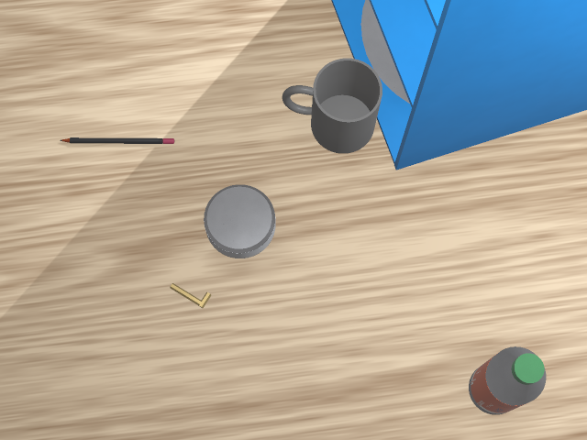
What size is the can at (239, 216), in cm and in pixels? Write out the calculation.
Physical size ≈ 8.8 cm
Endpoints: (239, 184), (239, 258)
Apparent size = 258 - 184 = 74 px
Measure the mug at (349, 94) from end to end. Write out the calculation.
Physical size ≈ 10.8 cm
Endpoints: (311, 129), (375, 72)
Apparent size = sqrt((375 - 311)^2 + (129 - 72)^2) = 86 px
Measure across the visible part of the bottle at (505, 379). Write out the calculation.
Physical size ≈ 5.7 cm
Endpoints: (494, 356), (519, 406)
Apparent size = sqrt((519 - 494)^2 + (406 - 356)^2) = 56 px
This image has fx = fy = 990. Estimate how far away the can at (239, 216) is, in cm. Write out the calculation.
Distance from the camera = focal length * physical size / apparent size = 990 * 8.8 / 74 = 117.7 cm
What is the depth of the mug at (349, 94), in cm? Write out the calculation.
Distance from the camera = focal length * physical size / apparent size = 990 * 10.8 / 86 = 124.3 cm
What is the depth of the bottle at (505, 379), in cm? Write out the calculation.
Distance from the camera = focal length * physical size / apparent size = 990 * 5.7 / 56 = 100.8 cm
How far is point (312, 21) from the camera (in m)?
1.288
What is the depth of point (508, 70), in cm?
102.4
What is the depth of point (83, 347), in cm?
116.6
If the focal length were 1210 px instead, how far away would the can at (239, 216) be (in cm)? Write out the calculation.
Distance from the camera = focal length * physical size / apparent size = 1210 * 8.8 / 74 = 143.9 cm
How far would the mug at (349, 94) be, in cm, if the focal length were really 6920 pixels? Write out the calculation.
Distance from the camera = focal length * physical size / apparent size = 6920 * 10.8 / 86 = 869.0 cm
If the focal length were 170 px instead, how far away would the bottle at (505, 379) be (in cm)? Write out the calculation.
Distance from the camera = focal length * physical size / apparent size = 170 * 5.7 / 56 = 17.3 cm
